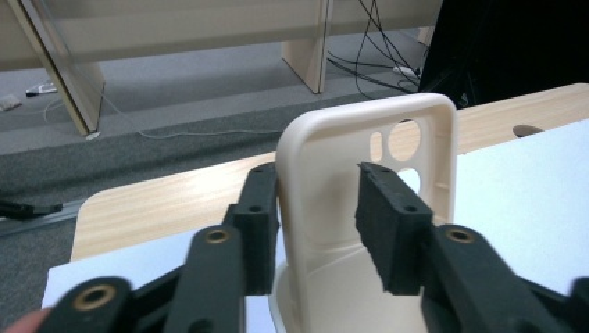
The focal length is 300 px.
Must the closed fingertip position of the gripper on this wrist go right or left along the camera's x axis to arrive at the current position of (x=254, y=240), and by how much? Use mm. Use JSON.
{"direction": "left", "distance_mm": 20}

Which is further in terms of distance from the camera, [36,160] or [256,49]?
[256,49]

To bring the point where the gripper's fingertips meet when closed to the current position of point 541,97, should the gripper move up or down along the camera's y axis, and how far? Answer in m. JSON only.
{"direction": "up", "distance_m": 0.118}

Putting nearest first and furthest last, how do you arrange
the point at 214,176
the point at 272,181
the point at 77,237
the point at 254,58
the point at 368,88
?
the point at 272,181
the point at 77,237
the point at 214,176
the point at 368,88
the point at 254,58

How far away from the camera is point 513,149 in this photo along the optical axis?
1.139 ft

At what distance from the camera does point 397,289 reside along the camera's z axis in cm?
7.9

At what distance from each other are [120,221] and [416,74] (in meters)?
1.893

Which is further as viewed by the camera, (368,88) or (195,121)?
(368,88)

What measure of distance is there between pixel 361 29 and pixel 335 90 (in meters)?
0.361

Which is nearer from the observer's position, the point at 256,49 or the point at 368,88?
the point at 368,88

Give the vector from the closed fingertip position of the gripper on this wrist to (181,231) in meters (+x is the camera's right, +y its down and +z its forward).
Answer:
(-0.111, 0.052, 0.160)

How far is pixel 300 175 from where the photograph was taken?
9.9cm

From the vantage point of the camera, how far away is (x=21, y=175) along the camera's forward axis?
119.7 centimetres

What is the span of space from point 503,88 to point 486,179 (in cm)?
118.5

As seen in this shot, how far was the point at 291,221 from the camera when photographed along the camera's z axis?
100mm

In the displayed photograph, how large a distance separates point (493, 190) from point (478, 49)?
1215 mm

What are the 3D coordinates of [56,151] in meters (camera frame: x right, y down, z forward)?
(-1.031, -0.063, 1.302)

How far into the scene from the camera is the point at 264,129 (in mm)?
1477

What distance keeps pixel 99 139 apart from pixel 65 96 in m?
0.221

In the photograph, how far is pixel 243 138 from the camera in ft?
4.667

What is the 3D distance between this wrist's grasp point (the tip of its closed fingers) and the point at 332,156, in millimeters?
12

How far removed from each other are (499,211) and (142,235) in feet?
1.070

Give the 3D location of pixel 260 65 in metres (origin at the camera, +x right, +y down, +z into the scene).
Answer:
(-0.212, -0.667, 1.992)

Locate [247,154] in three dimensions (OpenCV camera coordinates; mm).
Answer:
(-197, -52, 1336)

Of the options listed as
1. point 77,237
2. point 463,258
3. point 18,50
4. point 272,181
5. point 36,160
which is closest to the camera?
point 463,258

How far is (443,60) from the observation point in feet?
4.295

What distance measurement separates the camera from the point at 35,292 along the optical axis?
0.874 meters
